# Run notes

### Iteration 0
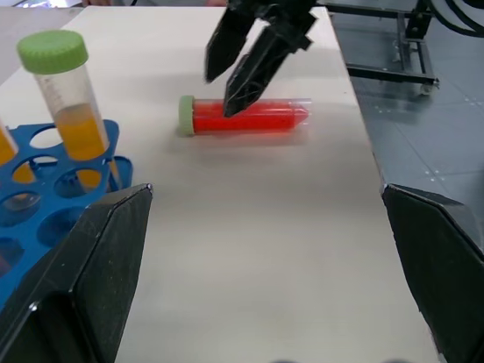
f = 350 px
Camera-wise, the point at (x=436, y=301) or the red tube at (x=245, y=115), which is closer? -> the point at (x=436, y=301)
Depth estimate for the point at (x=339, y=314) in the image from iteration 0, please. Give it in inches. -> 7.6 inches

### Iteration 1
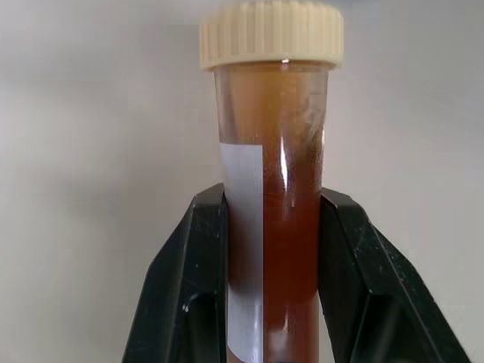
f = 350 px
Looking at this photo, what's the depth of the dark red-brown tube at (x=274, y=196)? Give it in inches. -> 3.0 inches
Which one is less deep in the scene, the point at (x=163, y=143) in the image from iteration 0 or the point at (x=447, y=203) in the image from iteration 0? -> the point at (x=447, y=203) in the image from iteration 0

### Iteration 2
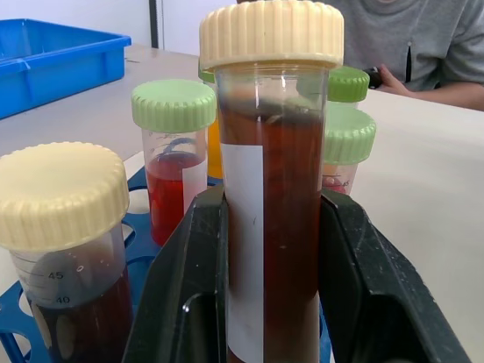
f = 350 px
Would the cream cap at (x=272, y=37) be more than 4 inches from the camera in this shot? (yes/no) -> no
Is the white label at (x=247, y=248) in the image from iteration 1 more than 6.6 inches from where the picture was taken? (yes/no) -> no
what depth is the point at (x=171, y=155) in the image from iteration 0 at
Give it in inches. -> 11.6 inches
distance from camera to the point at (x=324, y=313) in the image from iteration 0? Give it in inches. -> 7.7 inches
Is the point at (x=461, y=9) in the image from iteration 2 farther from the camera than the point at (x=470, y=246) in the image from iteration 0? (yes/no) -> yes
